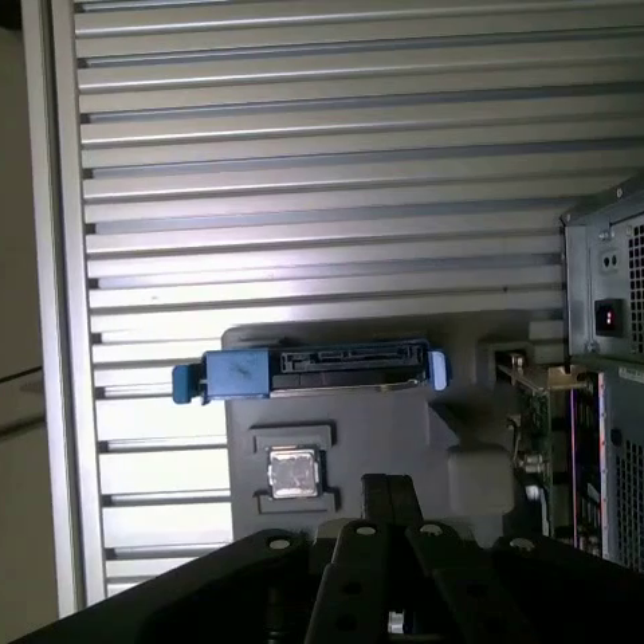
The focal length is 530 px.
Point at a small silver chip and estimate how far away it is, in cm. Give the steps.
Pixel: (293, 468)
Edge pixels: (294, 448), (294, 498)
Size in pixels = 498 - 448 = 50 px
True size ≈ 3.4 cm
Distance from the camera = focal length · true size / size in pixels = 530 · 3.4 / 50 = 36.0 cm
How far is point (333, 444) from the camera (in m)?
0.37
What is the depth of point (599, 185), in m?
0.37
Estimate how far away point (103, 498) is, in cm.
38.4
